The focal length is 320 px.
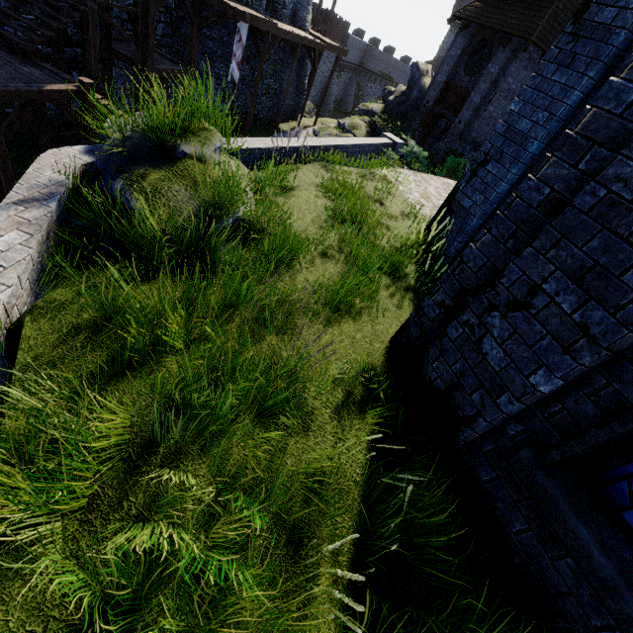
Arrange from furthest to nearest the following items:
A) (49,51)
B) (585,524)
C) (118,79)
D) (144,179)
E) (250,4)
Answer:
(250,4)
(118,79)
(49,51)
(144,179)
(585,524)

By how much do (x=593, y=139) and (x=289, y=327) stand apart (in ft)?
10.7

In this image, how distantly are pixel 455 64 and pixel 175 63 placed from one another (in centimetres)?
1731

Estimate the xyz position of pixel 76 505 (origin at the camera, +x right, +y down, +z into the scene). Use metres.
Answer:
(-1.67, 1.32, 2.20)

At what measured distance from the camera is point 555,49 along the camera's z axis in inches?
200

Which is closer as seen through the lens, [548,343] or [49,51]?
[548,343]

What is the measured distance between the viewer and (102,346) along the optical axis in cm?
293

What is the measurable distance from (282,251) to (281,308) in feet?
2.66

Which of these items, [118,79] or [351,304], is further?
[118,79]

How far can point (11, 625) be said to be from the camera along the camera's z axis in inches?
70.3

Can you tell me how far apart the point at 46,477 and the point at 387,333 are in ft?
12.5

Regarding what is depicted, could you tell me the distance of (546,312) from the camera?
2494 millimetres

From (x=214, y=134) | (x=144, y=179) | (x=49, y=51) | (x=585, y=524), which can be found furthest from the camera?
(x=49, y=51)

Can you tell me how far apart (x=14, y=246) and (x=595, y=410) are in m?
5.56

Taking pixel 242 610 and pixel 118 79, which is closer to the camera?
pixel 242 610

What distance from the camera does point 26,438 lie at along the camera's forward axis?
2156 mm

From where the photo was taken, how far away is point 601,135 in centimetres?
236

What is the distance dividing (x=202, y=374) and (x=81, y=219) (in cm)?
293

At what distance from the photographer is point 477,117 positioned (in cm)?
1938

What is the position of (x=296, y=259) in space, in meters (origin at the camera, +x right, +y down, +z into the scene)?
(-0.32, -0.90, 5.04)

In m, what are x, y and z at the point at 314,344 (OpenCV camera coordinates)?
(-0.03, 0.35, 3.90)

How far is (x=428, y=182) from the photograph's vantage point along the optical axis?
39.7 ft

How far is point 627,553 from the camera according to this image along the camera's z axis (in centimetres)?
226
